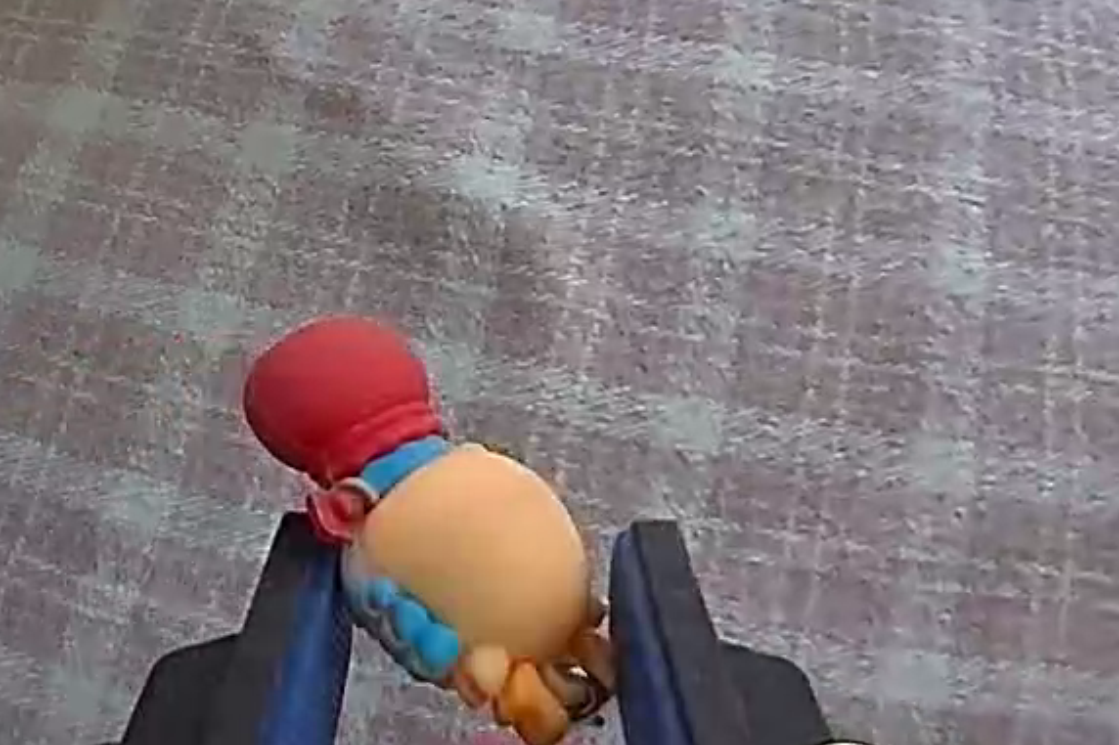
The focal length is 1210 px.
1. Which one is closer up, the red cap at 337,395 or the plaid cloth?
The red cap.
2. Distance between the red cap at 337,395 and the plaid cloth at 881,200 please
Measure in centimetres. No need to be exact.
~15 cm.
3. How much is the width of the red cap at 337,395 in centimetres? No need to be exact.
~2 cm.
